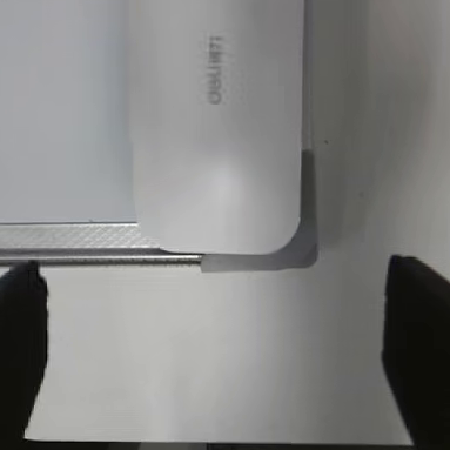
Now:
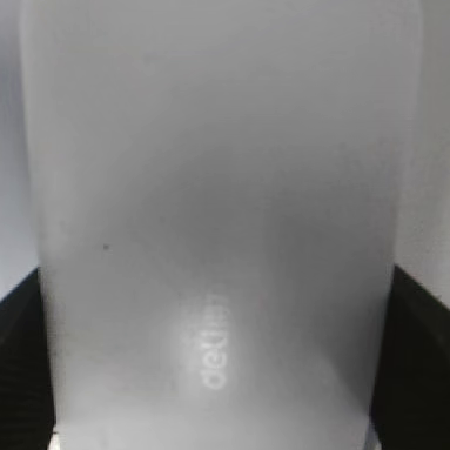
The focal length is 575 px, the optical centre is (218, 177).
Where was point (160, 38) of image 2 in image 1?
out of view
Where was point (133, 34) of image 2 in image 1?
out of view
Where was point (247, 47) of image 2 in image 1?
out of view
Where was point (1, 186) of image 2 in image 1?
[96, 44]
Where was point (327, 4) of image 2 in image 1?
out of view
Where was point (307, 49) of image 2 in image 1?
out of view
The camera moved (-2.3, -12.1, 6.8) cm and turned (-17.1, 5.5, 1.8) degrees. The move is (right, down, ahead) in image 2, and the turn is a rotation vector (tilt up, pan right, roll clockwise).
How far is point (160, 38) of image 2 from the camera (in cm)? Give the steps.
Match in image 1: out of view, so can't triangulate
Depth ≈ 8.8 cm
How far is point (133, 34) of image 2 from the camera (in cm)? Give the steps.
Match in image 1: out of view, so can't triangulate
Depth ≈ 8.8 cm
